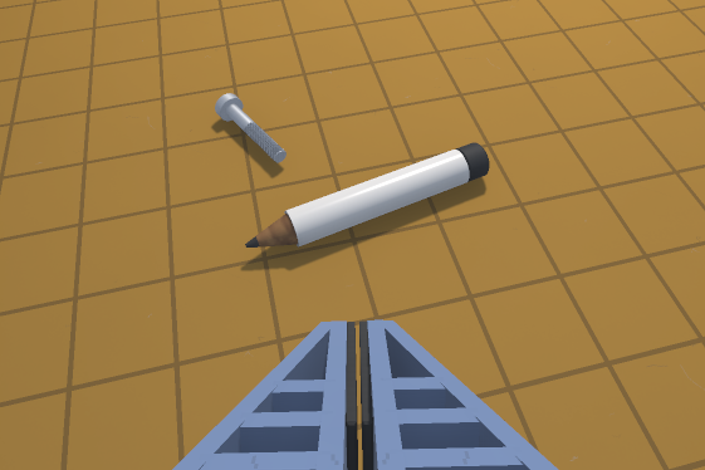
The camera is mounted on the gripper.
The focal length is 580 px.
Along the gripper's pointing direction, would the bolt lie beyond a 20 cm advance? nope
How far away from the fingertips is the marker? 11.6 cm
How far off are the gripper fingertips from pixel x=498, y=160? 15.8 cm
In the approach direction, what's the distance between the fingertips and pixel x=87, y=378? 7.5 cm
Please say whether the bolt lies to the right of the robot's hand. nope
